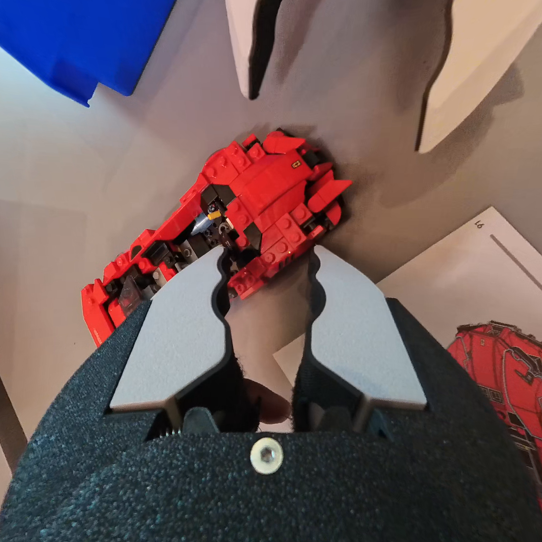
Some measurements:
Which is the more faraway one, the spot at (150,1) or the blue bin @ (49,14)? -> the spot at (150,1)
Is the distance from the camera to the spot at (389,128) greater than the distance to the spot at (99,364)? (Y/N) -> Y
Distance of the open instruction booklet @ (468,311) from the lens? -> 12.1 cm
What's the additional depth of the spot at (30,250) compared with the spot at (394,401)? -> 18.6 cm
